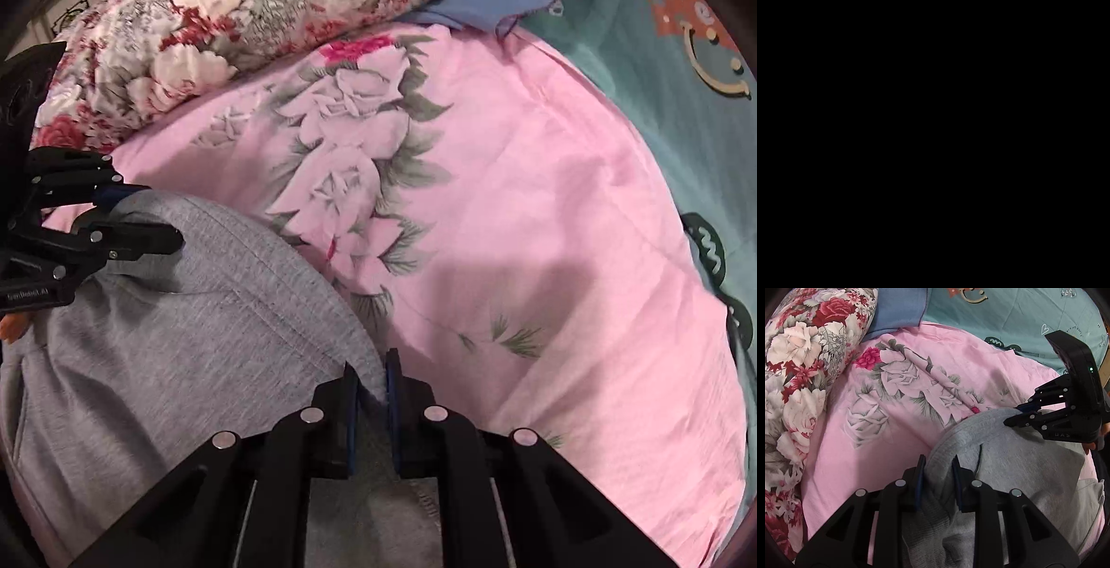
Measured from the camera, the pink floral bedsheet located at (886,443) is 13.2cm away.
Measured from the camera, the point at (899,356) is 20.2cm away.
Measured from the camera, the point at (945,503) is 9.7cm away.
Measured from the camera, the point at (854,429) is 12.8cm away.
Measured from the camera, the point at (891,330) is 22.0cm away.
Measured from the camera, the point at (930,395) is 17.8cm away.
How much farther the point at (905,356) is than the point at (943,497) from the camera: 10.6cm.
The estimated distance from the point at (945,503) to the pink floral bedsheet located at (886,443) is 8.4cm.
